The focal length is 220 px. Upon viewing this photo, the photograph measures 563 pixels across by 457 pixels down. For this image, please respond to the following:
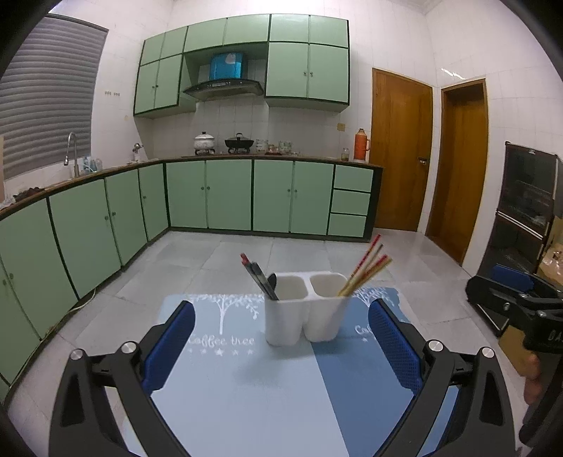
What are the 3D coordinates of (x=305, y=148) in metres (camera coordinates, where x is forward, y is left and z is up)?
(2.253, -0.268, 1.006)

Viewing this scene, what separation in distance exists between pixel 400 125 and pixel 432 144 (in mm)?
539

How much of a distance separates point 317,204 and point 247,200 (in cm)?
65.4

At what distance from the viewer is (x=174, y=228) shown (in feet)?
7.06

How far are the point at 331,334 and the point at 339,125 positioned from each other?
92.17 inches

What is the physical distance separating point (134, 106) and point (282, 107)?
1.74 metres

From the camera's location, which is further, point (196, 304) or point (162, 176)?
point (162, 176)

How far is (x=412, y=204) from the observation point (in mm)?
2426

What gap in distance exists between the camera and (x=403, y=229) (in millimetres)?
2571

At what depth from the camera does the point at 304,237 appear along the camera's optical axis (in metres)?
2.11

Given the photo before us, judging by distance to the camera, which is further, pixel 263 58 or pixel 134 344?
pixel 263 58

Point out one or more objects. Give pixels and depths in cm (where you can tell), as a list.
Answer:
- white two-compartment plastic holder [304,311]: 34.0 cm
- black wok [239,143]: 196.5 cm
- hood [223,88]: 166.4 cm
- white pot [204,142]: 196.4 cm
- blue printed mat [246,394]: 27.1 cm
- tap [76,168]

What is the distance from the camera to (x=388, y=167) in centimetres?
227.1

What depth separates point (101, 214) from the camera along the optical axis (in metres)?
1.08

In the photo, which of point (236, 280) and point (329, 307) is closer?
point (329, 307)

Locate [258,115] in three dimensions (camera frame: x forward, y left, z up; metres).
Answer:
(2.122, 0.250, 1.386)

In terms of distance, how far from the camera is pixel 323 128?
84.58 inches

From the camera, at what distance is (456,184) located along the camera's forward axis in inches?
75.45
